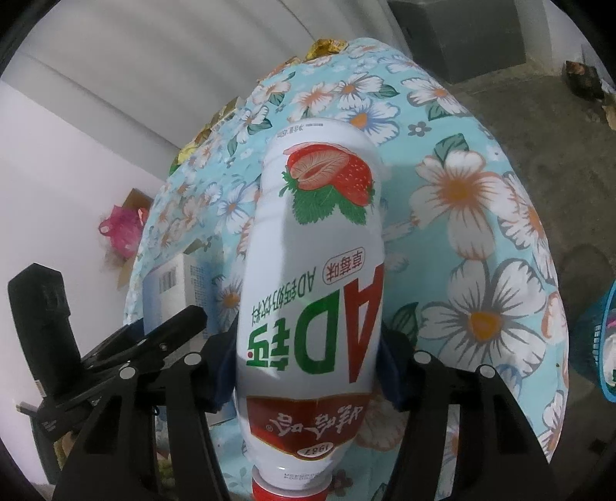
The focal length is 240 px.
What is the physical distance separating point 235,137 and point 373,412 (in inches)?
13.40

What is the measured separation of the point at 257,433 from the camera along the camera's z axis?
2.75 inches

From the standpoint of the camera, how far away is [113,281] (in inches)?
44.00

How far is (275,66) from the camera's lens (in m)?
0.78

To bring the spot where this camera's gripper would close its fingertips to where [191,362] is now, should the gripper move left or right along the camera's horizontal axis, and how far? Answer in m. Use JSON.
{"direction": "left", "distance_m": 0.042}

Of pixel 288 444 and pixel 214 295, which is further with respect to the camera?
pixel 214 295

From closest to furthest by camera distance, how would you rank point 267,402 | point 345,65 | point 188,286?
point 267,402, point 188,286, point 345,65

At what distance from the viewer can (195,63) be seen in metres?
0.69

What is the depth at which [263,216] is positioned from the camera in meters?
0.09

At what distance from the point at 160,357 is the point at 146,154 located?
4.083 feet

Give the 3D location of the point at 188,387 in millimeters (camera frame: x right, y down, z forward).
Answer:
(-37, 42, 60)

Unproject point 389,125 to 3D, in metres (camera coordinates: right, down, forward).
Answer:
(0.064, -0.099, 0.157)

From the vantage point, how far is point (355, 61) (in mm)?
222

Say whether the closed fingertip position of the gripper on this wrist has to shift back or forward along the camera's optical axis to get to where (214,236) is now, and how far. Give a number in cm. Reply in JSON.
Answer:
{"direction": "forward", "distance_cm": 10.4}

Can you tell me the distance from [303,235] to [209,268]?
162 millimetres

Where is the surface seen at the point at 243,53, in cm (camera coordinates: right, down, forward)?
(-25.8, -82.9, 70.2)

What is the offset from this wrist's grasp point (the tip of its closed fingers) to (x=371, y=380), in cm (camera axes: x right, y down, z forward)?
(2.5, 1.5, -4.6)

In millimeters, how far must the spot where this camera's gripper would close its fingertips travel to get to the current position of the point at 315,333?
55

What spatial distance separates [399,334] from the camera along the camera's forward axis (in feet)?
0.30

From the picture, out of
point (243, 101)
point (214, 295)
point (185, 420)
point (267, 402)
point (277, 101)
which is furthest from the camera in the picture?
point (243, 101)

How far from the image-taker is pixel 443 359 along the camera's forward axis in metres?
0.09

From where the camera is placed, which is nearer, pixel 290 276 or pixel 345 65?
pixel 290 276

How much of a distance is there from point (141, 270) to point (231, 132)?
283 mm

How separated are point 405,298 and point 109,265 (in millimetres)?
1620

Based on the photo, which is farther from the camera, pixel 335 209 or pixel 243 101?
pixel 243 101

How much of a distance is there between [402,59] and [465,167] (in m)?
0.19

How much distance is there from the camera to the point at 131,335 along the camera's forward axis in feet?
0.56
